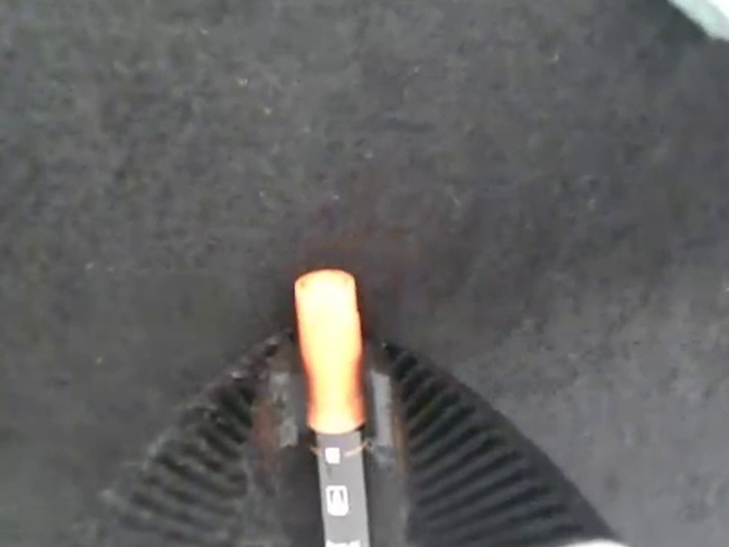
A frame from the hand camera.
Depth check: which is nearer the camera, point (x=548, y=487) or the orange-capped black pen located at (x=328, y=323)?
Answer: It's point (x=548, y=487).
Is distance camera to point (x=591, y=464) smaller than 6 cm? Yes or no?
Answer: no
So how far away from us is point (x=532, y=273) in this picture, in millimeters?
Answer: 121 mm, roughly.
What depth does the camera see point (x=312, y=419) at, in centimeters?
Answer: Looks like 11.9 cm.
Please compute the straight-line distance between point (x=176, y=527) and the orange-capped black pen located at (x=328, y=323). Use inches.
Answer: I get 1.5 in.
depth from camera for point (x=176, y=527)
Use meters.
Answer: It's about 0.089 m away.
